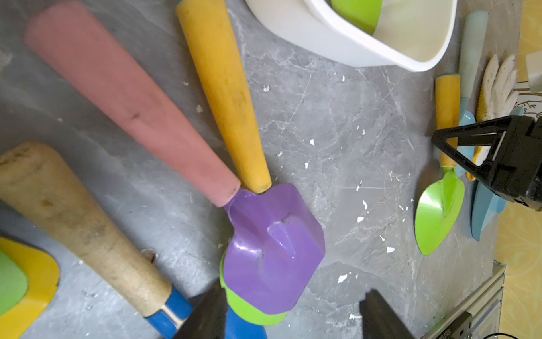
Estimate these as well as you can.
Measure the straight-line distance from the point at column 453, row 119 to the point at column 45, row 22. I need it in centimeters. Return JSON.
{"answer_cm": 35.8}
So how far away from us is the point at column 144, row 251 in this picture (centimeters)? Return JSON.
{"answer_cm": 15.3}
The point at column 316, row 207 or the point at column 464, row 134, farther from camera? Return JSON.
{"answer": "point at column 464, row 134"}
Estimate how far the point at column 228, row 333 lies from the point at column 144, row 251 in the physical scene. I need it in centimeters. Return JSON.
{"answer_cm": 7.7}
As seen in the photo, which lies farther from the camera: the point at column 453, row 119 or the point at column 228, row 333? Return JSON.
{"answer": "point at column 453, row 119"}
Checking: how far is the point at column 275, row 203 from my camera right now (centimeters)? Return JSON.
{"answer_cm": 15.8}
